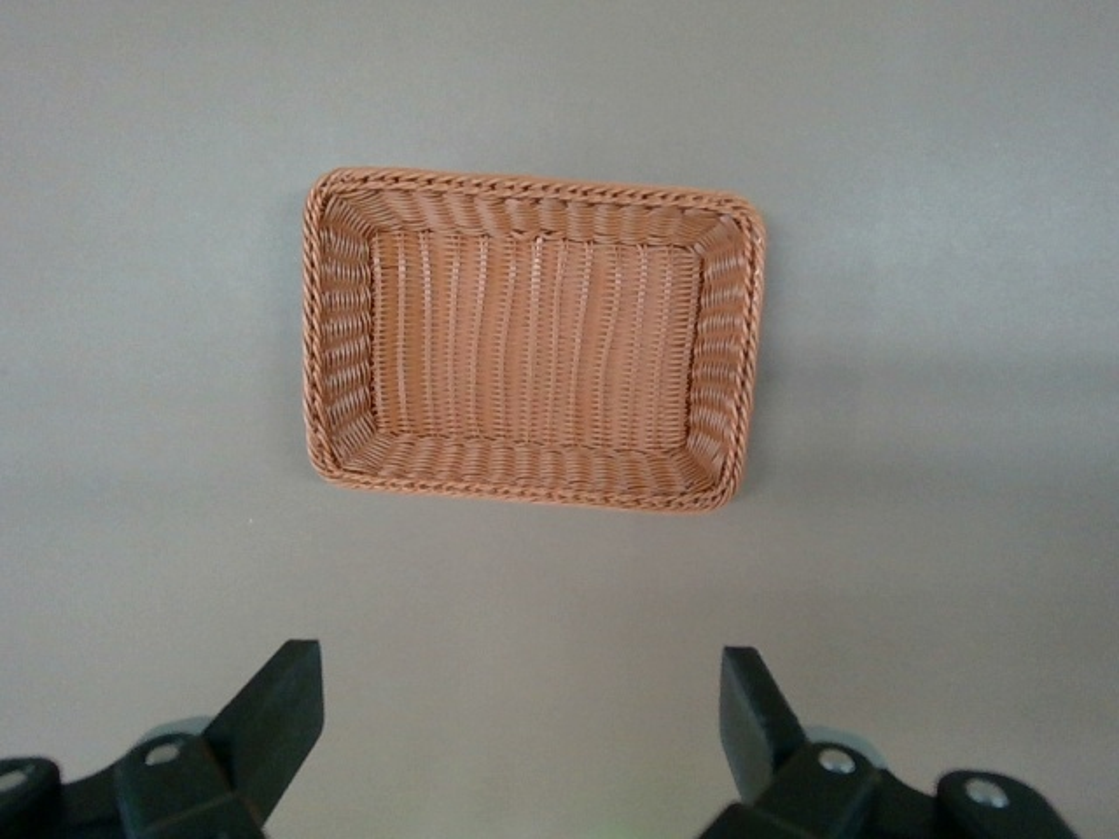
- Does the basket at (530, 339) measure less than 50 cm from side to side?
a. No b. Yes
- b.
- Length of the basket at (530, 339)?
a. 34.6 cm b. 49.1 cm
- a.
